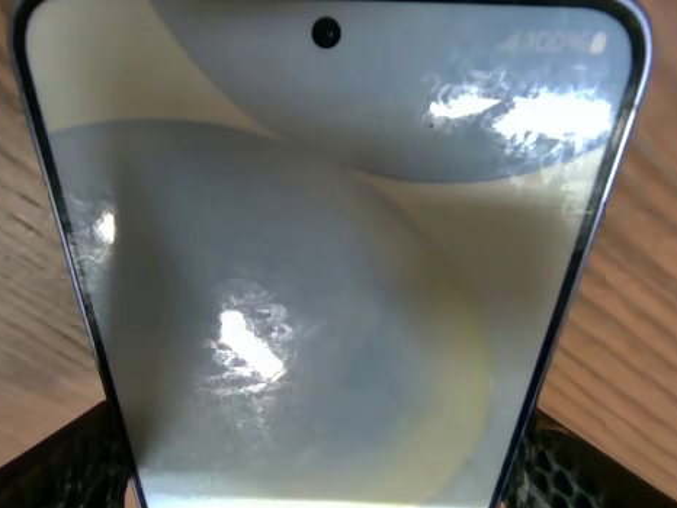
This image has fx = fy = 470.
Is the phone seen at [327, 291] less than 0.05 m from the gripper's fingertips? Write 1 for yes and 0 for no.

1

